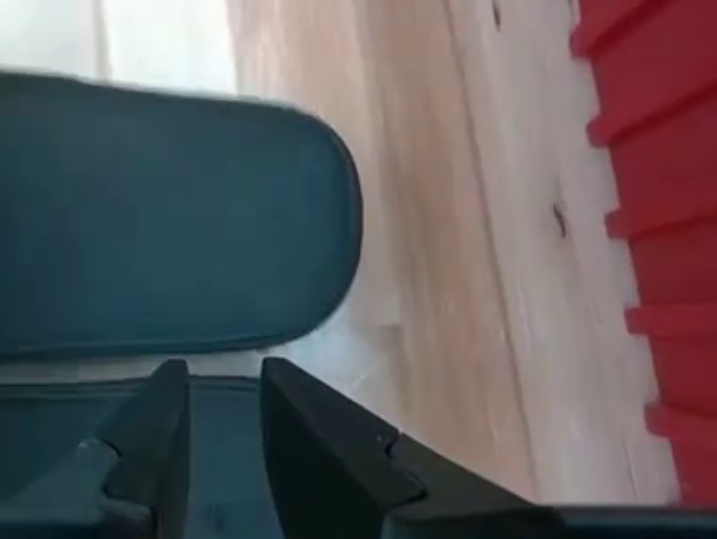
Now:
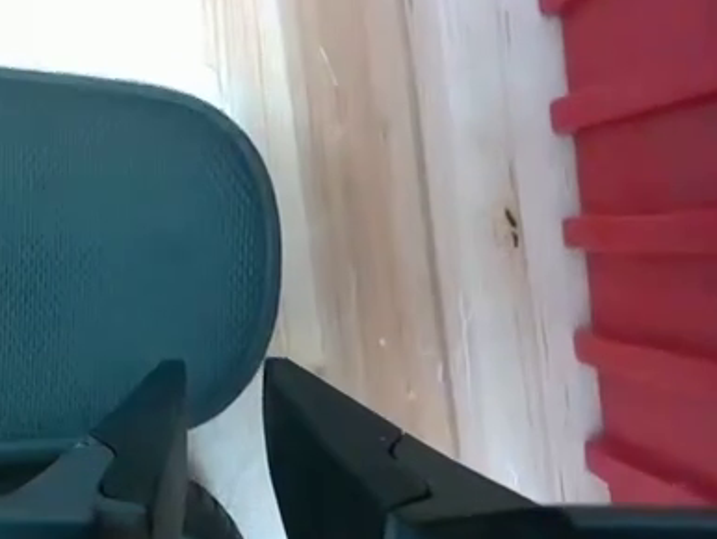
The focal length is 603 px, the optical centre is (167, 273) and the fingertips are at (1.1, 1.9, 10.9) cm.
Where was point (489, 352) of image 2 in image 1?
[546, 323]
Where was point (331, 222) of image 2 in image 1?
[404, 211]
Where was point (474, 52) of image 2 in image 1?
[518, 88]
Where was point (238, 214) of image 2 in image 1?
[332, 203]
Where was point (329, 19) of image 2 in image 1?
[399, 65]
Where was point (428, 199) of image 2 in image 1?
[485, 198]
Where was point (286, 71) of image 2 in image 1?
[367, 103]
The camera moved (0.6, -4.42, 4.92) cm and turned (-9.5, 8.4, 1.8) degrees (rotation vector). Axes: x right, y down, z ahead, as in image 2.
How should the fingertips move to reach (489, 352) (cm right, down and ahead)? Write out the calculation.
In image 1: (546, 323)
Lens distortion: small
With the camera's turn undone = (546, 323) rotated by (9.5, -8.4, -1.8) degrees = (432, 213)
Disparity in y = 213 - 352 = -139 px
Pixels from centre = 213 - 273 = -60 px
Depth = (focal length · move down - pixels from centre · move ahead) / disparity = (603 · (-4.42) - (-60) · 4.92) / (-139) = (-2665.26 - (-295.2)) / (-139) = -2370.06 / (-139) = 17.1 cm
Right of the camera = (x - centre x) · depth / focal length = (489 - 167) · 17.1 / 603 = 9.1 cm
Down from the camera = (y - centre y) · depth / focal length = (352 - 273) · 17.1 / 603 = 2.2 cm
Offset = (right, down, depth) - fingertips = (9.1, 2.2, 17.1) - (1.1, 1.9, 10.9) = (8.0, 0.3, 6.2) cm
Is that point where the fingertips would close? no
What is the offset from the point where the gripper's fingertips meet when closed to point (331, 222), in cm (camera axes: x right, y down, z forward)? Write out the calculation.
In image 1: (404, 211)
Lens distortion: small
With the camera's turn undone = (404, 211) rotated by (9.5, -8.4, -1.8) degrees = (309, 106)
Disparity in y = 106 - 222 = -116 px
Pixels from centre = 106 - 273 = -167 px
Depth = (focal length · move down - pixels from centre · move ahead) / disparity = (603 · (-4.42) - (-167) · 4.92) / (-116) = (-2665.26 - (-821.64)) / (-116) = -1843.62 / (-116) = 15.9 cm
Right of the camera = (x - centre x) · depth / focal length = (331 - 167) · 15.9 / 603 = 4.3 cm
Down from the camera = (y - centre y) · depth / focal length = (222 - 273) · 15.9 / 603 = -1.3 cm
Offset = (right, down, depth) - fingertips = (4.3, -1.3, 15.9) - (1.1, 1.9, 10.9) = (3.2, -3.2, 5.0) cm
Is that point where the fingertips would close? no
